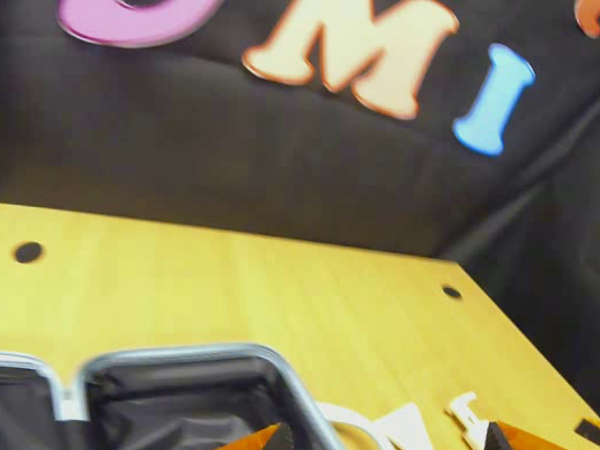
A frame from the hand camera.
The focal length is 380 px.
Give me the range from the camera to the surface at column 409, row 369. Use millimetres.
484 mm.
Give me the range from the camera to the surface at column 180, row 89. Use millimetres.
561 mm.
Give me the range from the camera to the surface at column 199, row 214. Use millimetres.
719 mm.
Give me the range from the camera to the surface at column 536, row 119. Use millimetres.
705 mm.
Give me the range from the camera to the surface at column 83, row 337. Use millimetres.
376 mm.
